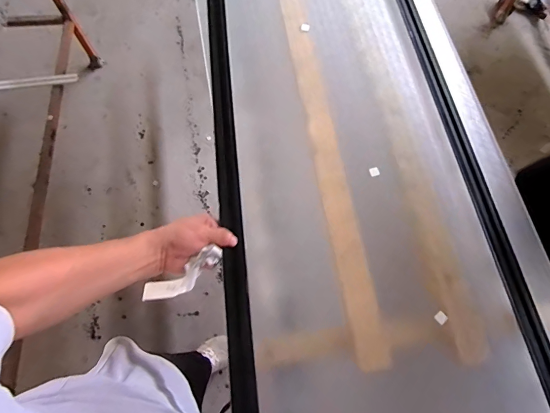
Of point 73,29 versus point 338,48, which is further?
point 73,29

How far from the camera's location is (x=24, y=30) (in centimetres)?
188.7

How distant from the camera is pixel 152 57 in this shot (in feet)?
6.242

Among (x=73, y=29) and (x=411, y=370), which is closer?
(x=411, y=370)

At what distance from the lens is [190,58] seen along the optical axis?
1.956 metres

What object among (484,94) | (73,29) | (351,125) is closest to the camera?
(351,125)

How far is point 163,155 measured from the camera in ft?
5.606

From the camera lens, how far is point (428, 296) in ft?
2.258

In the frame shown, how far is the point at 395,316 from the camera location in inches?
27.55

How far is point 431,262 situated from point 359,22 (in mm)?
590

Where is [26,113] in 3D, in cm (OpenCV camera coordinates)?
(-115.8, -43.4, 171.3)

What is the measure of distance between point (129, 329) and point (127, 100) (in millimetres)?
1077

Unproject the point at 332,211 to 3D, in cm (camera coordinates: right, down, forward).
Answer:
(11.8, 1.1, 75.4)

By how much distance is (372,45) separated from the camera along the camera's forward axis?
0.866 meters

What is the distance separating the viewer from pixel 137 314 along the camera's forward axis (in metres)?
1.474

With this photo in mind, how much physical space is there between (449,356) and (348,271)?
0.731 ft

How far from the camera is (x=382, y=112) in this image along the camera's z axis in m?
0.802

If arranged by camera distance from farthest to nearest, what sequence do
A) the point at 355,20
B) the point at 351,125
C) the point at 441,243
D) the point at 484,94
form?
1. the point at 484,94
2. the point at 355,20
3. the point at 351,125
4. the point at 441,243

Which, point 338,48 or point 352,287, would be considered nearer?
point 352,287

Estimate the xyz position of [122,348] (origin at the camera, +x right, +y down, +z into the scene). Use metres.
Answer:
(-0.259, 0.241, 0.624)

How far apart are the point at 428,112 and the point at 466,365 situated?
1.635 ft

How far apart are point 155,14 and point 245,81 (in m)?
1.388

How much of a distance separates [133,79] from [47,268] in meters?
1.640
